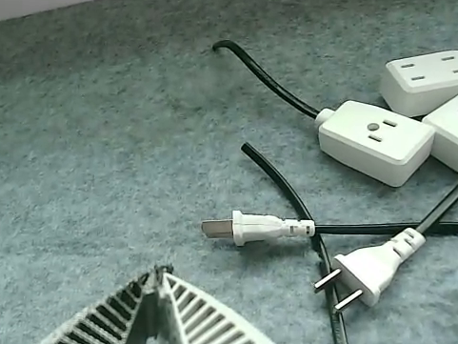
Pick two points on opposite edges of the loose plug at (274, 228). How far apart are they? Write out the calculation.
True span ~ 5.3 cm
Endpoints: (202, 228), (314, 228)
Span in the image = 314 - 202 = 112 px
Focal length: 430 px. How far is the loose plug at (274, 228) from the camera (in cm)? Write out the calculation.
Distance from the camera = focal length * true span / span in the image = 430 * 5.3 / 112 = 20.3 cm
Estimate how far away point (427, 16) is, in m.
0.287
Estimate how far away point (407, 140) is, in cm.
20.5
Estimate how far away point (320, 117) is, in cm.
23.5
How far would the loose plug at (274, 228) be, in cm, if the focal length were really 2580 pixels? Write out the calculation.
Distance from the camera = focal length * true span / span in the image = 2580 * 5.3 / 112 = 122.1 cm
